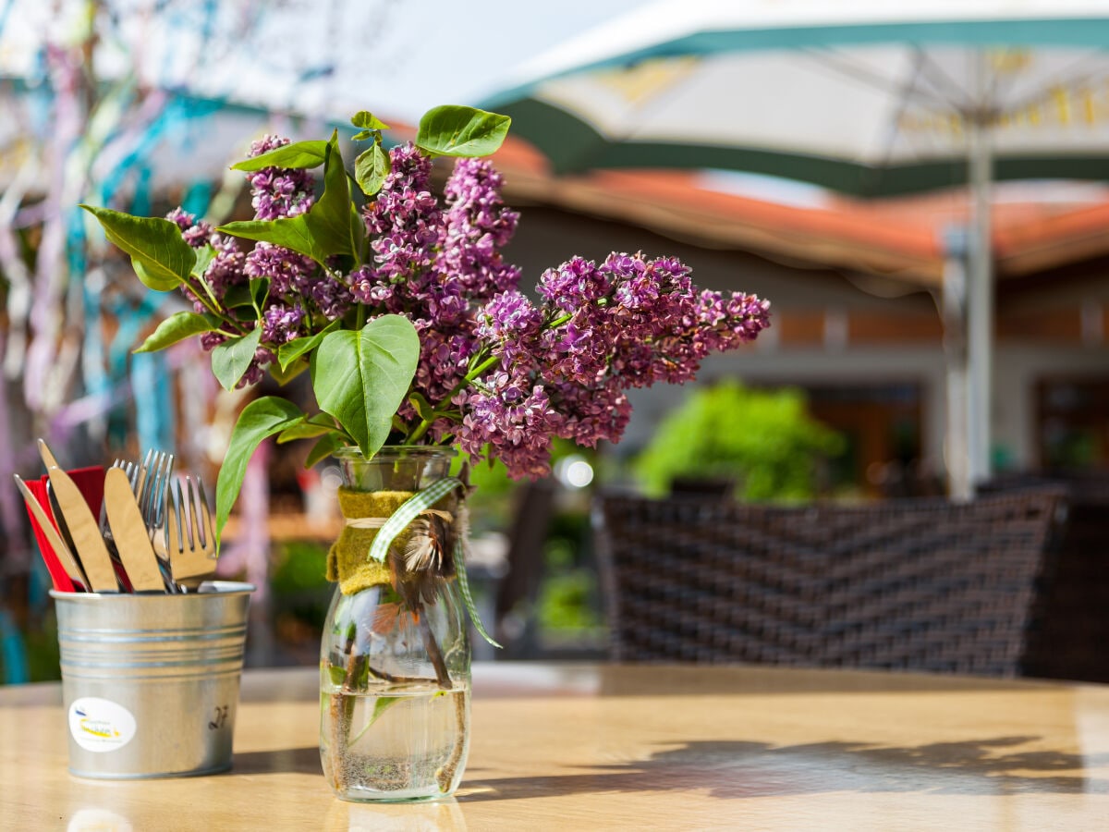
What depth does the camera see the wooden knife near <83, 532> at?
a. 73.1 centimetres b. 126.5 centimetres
b
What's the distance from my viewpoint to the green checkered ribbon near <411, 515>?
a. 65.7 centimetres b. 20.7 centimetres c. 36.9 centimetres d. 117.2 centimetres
d
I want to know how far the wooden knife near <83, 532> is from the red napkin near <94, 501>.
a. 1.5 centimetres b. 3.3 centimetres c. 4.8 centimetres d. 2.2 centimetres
c
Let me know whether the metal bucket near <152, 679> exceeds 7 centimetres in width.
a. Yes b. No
a
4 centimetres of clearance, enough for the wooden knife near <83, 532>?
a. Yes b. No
a
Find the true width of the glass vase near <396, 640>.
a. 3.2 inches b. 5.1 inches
a
